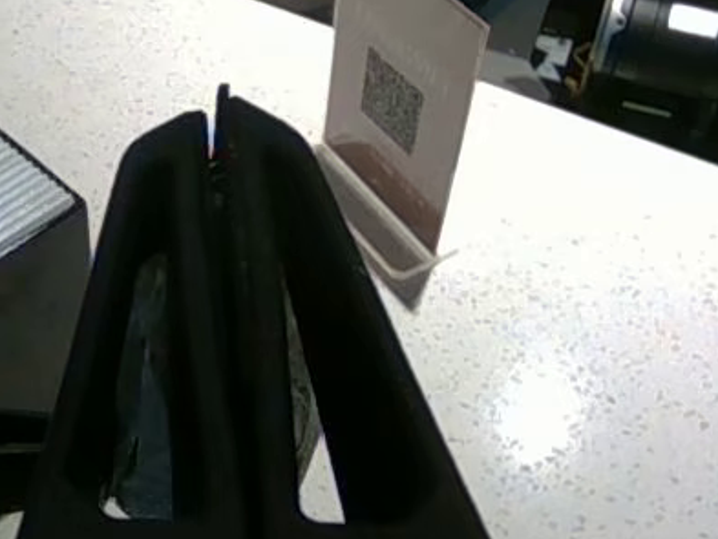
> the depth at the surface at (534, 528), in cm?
55.3 centimetres
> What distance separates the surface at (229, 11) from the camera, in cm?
76.1 centimetres
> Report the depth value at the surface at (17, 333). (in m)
0.460 metres
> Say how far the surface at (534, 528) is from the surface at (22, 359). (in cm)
24.0 centimetres
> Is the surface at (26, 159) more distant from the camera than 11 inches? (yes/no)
Yes
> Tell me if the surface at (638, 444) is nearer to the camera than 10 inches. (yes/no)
No
